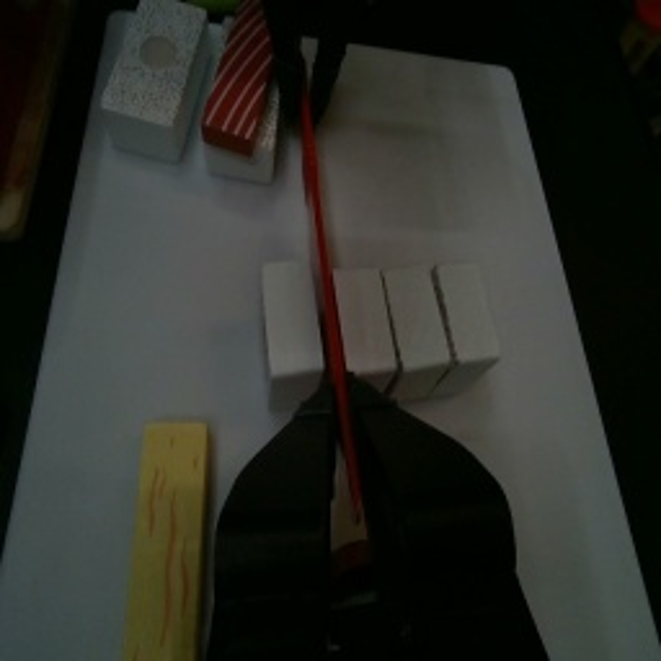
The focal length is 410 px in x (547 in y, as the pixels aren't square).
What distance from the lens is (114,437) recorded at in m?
0.153

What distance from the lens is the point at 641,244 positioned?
0.727 ft

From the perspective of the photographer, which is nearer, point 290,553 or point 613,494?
point 290,553

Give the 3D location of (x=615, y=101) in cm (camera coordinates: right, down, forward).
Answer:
(17.5, -10.6, 24.6)

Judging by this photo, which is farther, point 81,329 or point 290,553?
point 81,329

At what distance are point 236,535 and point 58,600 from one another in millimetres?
112

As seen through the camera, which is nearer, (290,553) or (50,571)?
(290,553)

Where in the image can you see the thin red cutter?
[321,241]

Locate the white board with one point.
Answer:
[530, 184]

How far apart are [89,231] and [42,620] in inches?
4.40

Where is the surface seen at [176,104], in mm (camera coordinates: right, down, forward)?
(-69, -77, 180)

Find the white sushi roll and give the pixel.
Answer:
(414,334)

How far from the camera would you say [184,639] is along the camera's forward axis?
130mm

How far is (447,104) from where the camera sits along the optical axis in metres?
0.221

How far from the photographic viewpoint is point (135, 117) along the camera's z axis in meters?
0.177

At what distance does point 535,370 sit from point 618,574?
7.3 centimetres

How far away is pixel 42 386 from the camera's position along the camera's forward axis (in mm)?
154

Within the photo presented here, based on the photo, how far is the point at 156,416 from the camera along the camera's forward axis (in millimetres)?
158

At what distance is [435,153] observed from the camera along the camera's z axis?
211mm

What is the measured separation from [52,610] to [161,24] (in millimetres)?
187
